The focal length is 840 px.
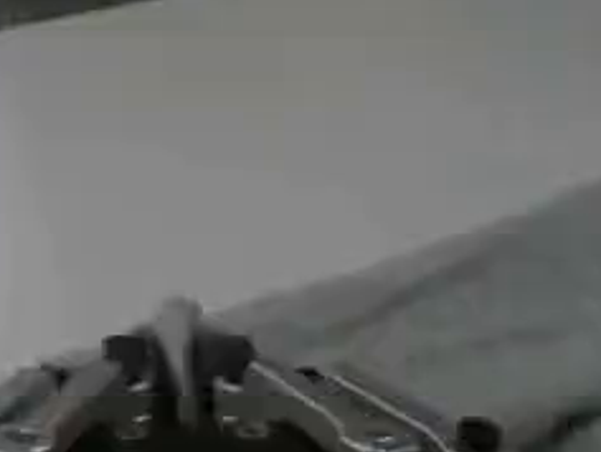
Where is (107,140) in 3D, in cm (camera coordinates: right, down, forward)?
(-9.5, -4.2, 40.4)

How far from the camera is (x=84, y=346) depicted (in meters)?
0.27

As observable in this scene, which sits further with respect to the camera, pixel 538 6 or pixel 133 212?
pixel 538 6

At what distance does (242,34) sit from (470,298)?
11.60 inches

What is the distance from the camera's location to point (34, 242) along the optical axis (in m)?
0.33

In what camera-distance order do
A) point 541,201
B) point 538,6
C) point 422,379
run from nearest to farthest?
point 422,379 < point 541,201 < point 538,6

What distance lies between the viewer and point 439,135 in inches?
15.39

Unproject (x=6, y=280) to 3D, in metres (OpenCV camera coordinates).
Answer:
(-0.110, 0.021, 0.304)

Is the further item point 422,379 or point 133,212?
point 133,212

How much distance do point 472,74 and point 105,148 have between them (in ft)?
0.63

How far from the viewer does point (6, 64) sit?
508mm

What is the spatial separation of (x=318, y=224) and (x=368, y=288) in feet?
0.14

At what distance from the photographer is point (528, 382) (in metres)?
0.25

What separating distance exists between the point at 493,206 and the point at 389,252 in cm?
4.9

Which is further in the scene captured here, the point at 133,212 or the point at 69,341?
the point at 133,212

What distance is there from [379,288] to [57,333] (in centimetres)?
10.9

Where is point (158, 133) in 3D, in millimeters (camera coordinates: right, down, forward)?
(-71, -46, 410)

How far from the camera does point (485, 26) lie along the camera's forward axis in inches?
20.06

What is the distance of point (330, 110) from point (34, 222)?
0.520ft

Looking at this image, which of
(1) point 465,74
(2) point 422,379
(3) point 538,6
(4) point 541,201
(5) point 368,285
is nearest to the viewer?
(2) point 422,379

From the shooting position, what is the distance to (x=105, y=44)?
0.53 metres

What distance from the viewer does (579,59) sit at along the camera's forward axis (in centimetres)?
45.8

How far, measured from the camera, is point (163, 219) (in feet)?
1.11
